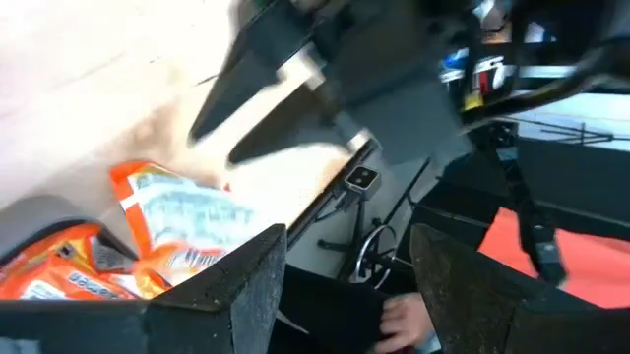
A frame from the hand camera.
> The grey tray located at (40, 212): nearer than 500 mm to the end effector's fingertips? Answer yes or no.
yes
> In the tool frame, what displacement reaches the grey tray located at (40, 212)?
left by 218 mm, down by 48 mm, forward by 116 mm
